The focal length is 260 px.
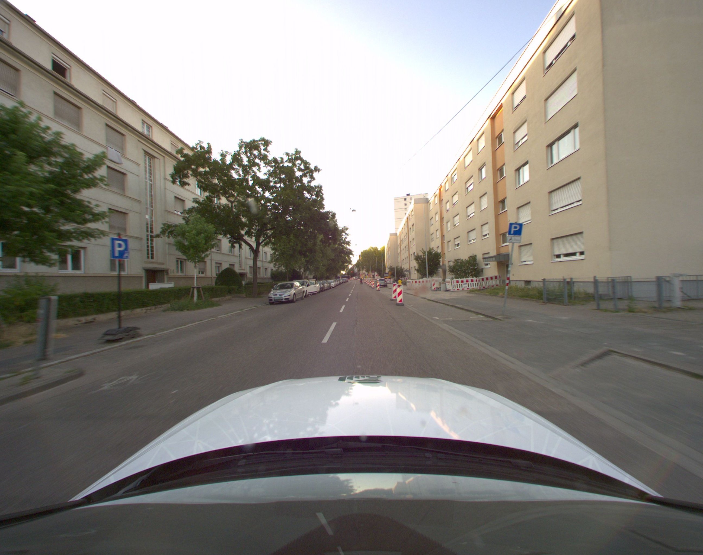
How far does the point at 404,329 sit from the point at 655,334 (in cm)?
556

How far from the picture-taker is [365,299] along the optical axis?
1964 cm

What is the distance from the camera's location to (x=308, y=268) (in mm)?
48830

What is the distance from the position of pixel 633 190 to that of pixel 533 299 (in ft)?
20.5

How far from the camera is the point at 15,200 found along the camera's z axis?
653cm

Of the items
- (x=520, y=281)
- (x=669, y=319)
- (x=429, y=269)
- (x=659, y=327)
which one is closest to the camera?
(x=659, y=327)

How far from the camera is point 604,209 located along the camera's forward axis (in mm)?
12008

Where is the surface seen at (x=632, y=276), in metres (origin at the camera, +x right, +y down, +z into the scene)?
(12.31, 0.00, 11.74)

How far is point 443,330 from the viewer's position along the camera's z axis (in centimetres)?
746

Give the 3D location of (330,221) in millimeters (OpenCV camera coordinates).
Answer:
(-2015, -4190, 20502)

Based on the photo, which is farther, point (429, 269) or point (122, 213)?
point (429, 269)

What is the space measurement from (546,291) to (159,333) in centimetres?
1563

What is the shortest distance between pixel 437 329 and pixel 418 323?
50.9 inches

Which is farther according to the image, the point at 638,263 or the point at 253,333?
the point at 638,263

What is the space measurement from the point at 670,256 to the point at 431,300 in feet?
35.5

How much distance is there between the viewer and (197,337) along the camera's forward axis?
7.43 metres

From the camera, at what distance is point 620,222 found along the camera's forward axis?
11777mm

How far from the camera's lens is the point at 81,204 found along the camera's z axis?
27.4 feet

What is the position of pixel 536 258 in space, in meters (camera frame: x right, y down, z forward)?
(11.77, -1.13, 17.24)

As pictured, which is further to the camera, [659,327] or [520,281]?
[520,281]

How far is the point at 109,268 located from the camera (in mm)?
18615

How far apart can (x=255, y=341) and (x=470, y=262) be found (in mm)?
23763

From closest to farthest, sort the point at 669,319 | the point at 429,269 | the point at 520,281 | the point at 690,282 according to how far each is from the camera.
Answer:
1. the point at 669,319
2. the point at 690,282
3. the point at 520,281
4. the point at 429,269
